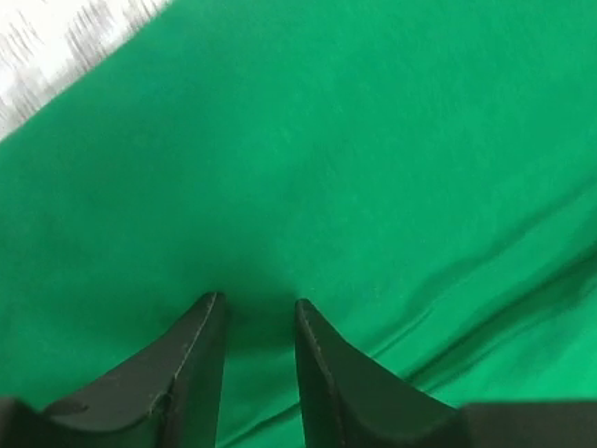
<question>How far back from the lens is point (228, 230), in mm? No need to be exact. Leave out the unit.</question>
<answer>134</answer>
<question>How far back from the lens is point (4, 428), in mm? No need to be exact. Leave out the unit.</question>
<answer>32</answer>
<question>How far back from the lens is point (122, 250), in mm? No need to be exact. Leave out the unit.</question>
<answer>129</answer>
